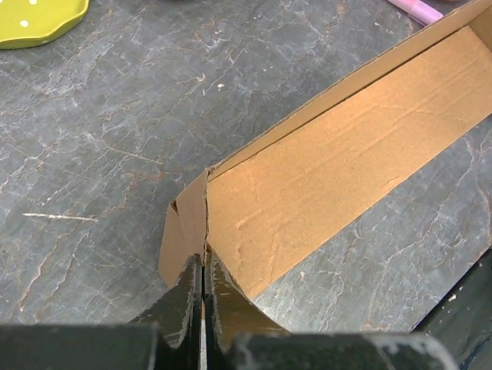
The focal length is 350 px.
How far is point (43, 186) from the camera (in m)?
0.340
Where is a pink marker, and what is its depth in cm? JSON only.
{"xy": [424, 13], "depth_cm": 49.9}
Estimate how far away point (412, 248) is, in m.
0.412
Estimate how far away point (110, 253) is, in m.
0.338
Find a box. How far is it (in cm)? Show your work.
Location: (274, 200)
Opposite edges: (302, 107), (375, 201)
Size in the image = √((375 − 302)² + (201 − 107)²) = 119 px
True size ≈ 6.8 cm
Distance from the camera = focal length × true size ÷ size in the image = 350 × 6.8 ÷ 119 = 20.0 cm
